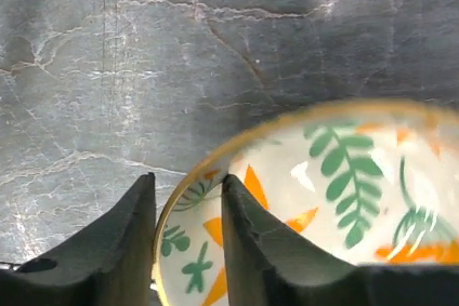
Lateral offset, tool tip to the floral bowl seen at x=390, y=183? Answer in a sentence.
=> I need to move sideways to line up with the floral bowl seen at x=390, y=183, and the move is 7.2cm to the right.
